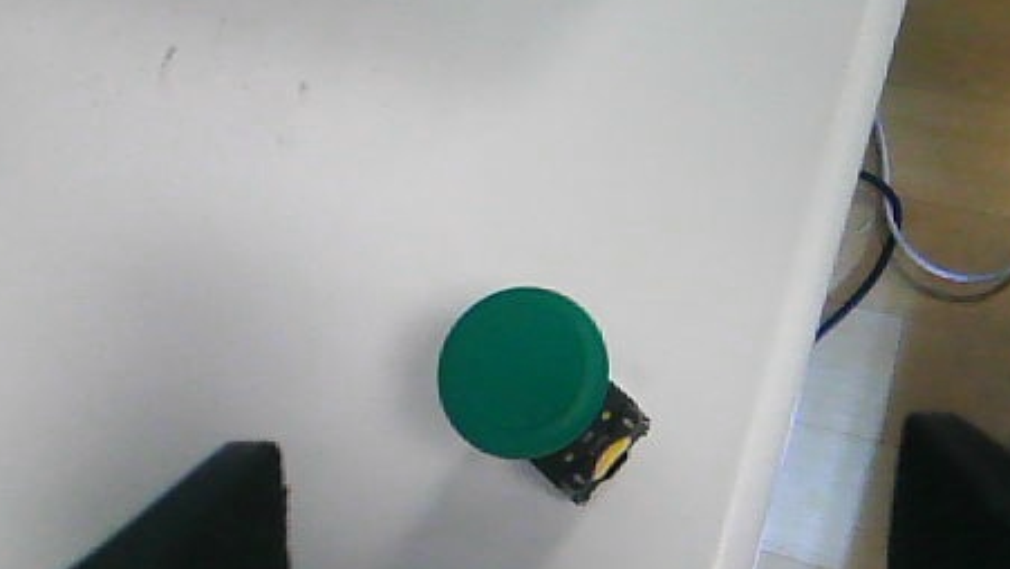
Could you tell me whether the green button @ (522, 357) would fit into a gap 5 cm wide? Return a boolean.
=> True
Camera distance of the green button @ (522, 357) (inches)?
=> Around 9.4 in.
